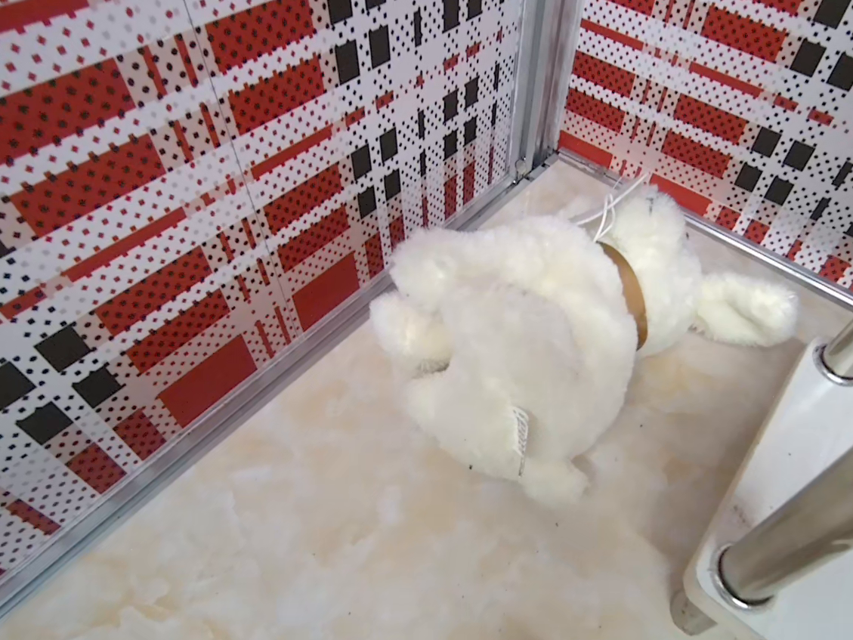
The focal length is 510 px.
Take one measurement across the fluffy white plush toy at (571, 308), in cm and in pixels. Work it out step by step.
Real span ≈ 21.1 cm
Edges: (418, 424), (684, 223)
Span in the image = √((684 - 418)² + (424 - 223)²) = 333 px
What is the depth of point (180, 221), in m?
0.299
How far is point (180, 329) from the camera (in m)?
0.336
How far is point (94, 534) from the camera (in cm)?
33.9
